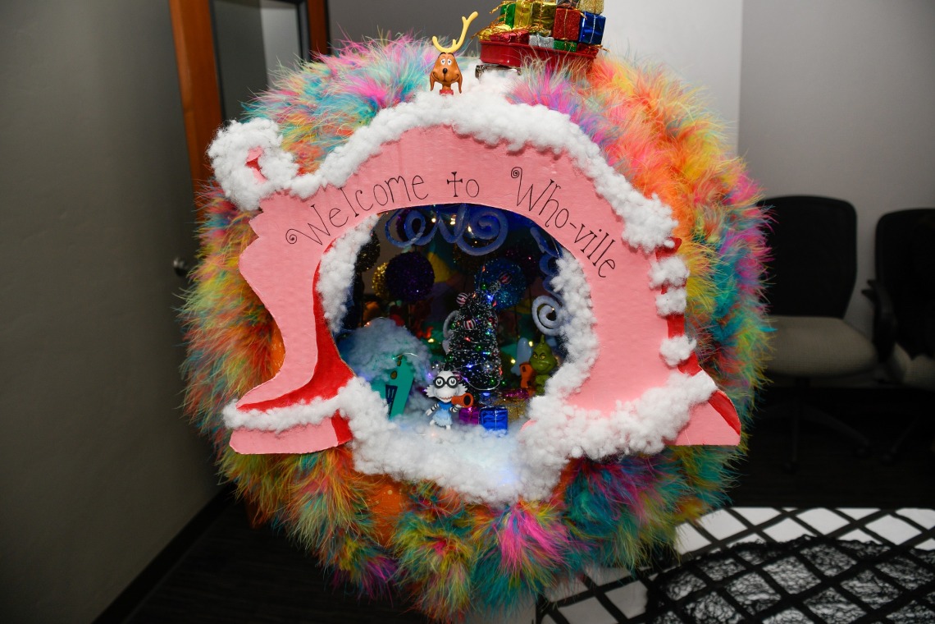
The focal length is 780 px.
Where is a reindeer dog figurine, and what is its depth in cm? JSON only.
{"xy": [449, 61], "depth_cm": 95.0}
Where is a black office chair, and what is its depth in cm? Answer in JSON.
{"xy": [814, 304], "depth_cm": 234.3}
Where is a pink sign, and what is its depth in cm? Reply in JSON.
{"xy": [485, 186], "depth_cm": 95.2}
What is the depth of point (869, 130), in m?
2.394
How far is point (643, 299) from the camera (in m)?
0.950
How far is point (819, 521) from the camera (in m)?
1.529
